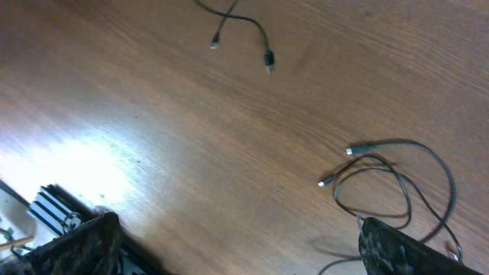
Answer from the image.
[request] What about the plug at 269,54, within 0.2 m of the jaw tips?
[A] No
[B] Yes
[reply] A
